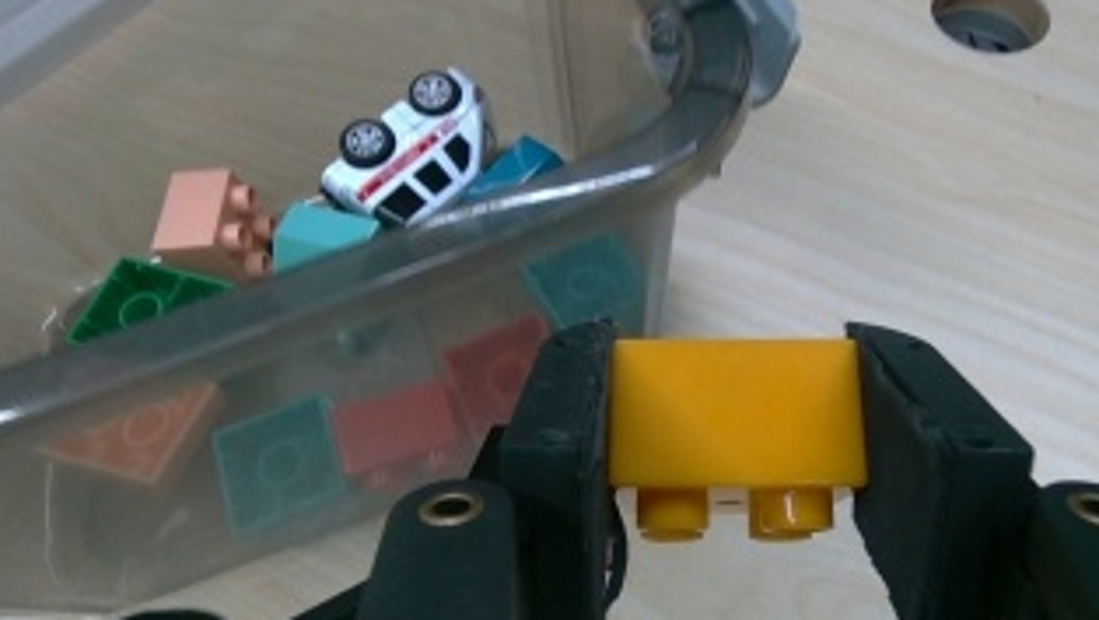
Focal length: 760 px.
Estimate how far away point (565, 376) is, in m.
0.087
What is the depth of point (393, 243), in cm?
12.0
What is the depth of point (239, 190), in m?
0.252
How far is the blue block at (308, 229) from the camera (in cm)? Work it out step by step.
Real size ~ 2.7 cm
Edges: (273, 243), (355, 213)
Size in the image = sqrt((355 - 273)**2 + (243 - 213)**2) = 87 px
Distance = focal length * real size / size in the image = 760 * 2.7 / 87 = 23.6 cm
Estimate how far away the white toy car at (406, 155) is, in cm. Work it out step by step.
Real size ~ 5.6 cm
Edges: (355, 207), (474, 89)
Size in the image = sqrt((474 - 355)**2 + (207 - 89)**2) = 168 px
Distance = focal length * real size / size in the image = 760 * 5.6 / 168 = 25.3 cm
